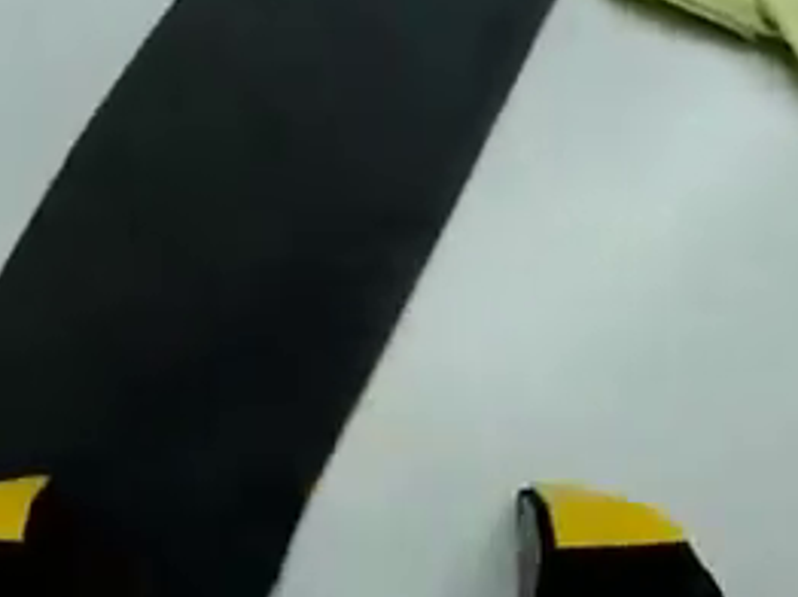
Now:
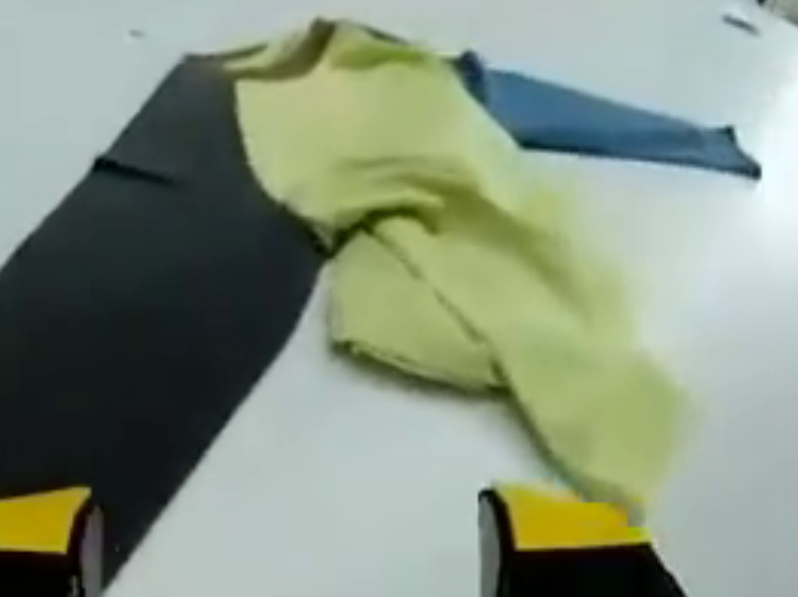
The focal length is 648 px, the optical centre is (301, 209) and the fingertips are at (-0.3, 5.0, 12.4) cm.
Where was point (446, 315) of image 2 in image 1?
out of view
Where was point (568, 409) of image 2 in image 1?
out of view
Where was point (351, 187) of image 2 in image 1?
out of view
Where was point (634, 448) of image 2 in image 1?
out of view
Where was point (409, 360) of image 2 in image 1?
[690, 1]
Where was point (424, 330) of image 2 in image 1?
out of view
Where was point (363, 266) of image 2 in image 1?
out of view
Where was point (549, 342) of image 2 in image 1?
out of view
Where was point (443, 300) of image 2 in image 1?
out of view
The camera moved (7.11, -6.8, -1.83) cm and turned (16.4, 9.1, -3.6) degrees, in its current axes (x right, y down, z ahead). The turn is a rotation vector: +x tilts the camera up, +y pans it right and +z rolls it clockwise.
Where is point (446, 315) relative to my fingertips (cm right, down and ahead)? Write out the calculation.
In image 1: out of view, so can't triangulate
Depth by eye ≈ 27.3 cm
Right of the camera ≈ 6.3 cm
Down from the camera ≈ 4.6 cm
From the fingertips = (right, down, depth) − fingertips = (6.3, 4.6, 27.3) − (-0.3, 5.0, 12.4) = (6.6, -0.4, 14.9) cm
If I closed now, would that point be between the fingertips? no
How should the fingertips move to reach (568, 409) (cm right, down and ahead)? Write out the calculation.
In image 1: out of view, so can't triangulate
Depth by eye ≈ 25.0 cm
Right of the camera ≈ 11.4 cm
Down from the camera ≈ 8.5 cm
From the fingertips = (right, down, depth) − fingertips = (11.4, 8.5, 25.0) − (-0.3, 5.0, 12.4) = (11.7, 3.5, 12.6) cm
If I closed now, would that point be between the fingertips? no
